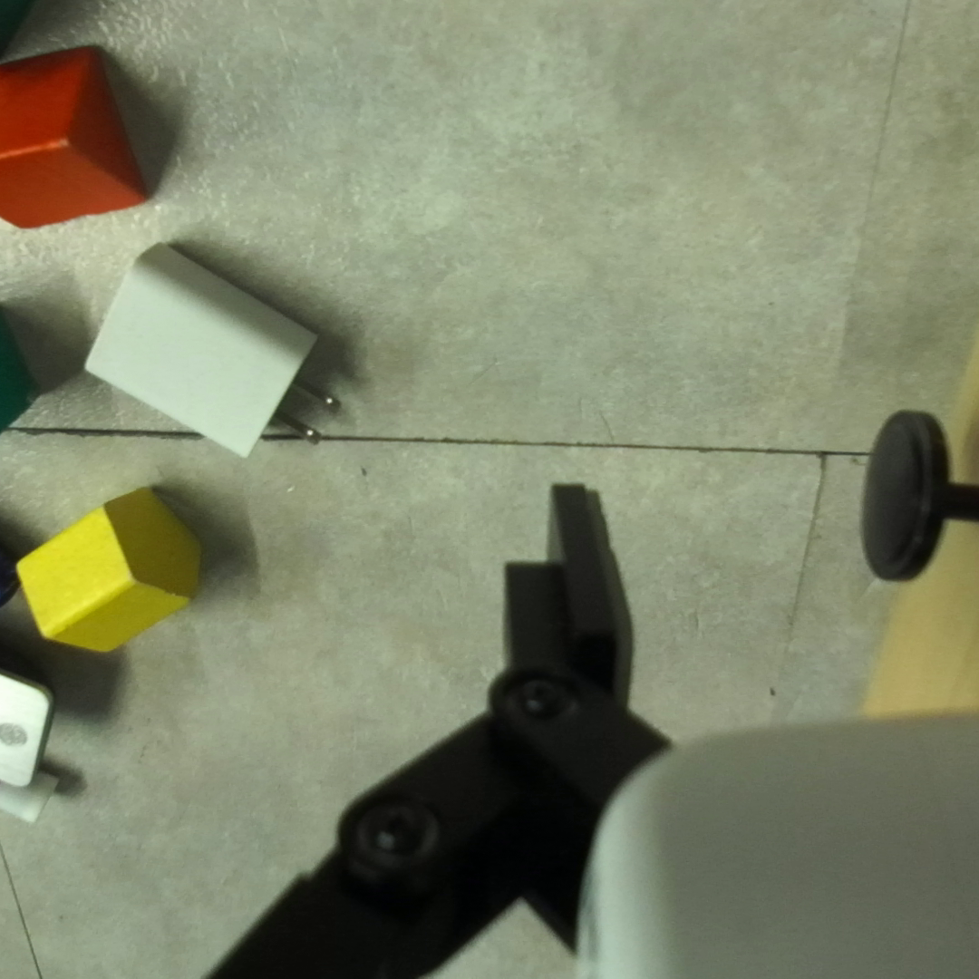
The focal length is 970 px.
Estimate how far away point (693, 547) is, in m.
0.318
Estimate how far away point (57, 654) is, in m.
0.355
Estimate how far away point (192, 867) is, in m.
0.404
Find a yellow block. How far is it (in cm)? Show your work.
Location: (108, 568)
Edges: (34, 622), (187, 528)
Span in pixels = √((187 − 34)² + (622 − 528)²) = 180 px
Physical span ≈ 5.4 cm
Depth = focal length × physical span / span in pixels = 970 × 5.4 / 180 = 29.1 cm
